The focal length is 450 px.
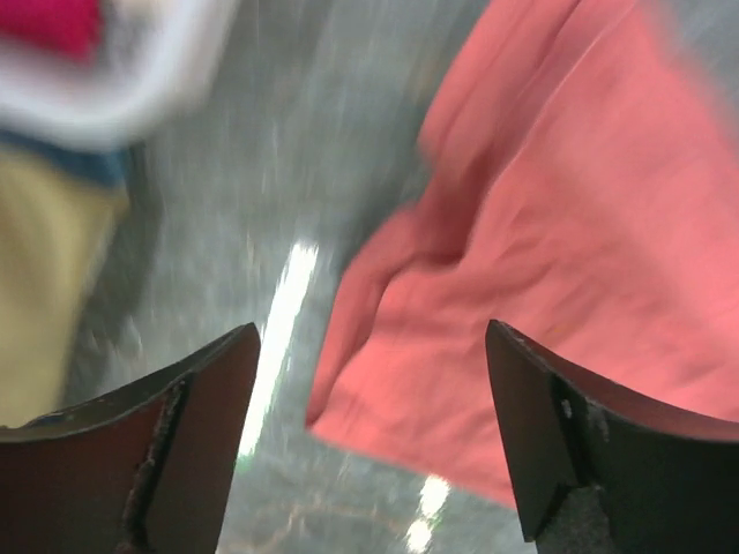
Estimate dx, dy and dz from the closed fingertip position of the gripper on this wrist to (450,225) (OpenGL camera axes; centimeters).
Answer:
(4.3, 4.8, -10.2)

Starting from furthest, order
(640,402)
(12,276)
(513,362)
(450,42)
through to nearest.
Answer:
(450,42) → (12,276) → (513,362) → (640,402)

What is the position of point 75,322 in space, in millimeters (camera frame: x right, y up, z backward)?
(-173, -25, -257)

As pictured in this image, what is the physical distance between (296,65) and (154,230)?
12.0 centimetres

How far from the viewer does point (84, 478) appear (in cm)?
6.1

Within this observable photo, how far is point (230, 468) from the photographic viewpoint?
4.71 inches

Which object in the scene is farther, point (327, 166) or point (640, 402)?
point (327, 166)

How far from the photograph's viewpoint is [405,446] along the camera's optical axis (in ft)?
0.87

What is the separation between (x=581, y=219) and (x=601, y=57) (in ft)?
0.29

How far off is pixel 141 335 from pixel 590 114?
0.920 feet

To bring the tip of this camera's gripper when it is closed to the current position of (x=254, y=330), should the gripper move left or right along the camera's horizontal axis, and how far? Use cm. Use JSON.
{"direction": "left", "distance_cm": 3.7}

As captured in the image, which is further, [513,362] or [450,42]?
[450,42]

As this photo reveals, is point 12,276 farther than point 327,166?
No

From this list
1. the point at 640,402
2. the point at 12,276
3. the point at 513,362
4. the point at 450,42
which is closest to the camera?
the point at 640,402

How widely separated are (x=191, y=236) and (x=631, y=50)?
0.26m

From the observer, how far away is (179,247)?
9.97 inches

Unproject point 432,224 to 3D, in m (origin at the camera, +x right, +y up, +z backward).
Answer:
(0.031, 0.030, -0.252)

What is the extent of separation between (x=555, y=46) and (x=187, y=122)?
0.20 m

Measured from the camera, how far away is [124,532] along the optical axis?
73 millimetres

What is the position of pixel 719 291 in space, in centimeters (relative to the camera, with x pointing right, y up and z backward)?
(19.6, -0.7, -25.5)

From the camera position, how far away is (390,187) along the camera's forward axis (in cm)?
25.0

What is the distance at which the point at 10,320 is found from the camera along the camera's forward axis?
18.4 cm

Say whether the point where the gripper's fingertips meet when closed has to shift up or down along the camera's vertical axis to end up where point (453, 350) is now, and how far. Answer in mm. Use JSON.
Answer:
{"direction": "down", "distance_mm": 22}

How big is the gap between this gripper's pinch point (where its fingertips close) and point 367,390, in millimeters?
121

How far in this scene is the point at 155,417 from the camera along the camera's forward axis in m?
0.08

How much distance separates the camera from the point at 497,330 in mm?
136

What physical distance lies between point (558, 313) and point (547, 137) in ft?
0.32
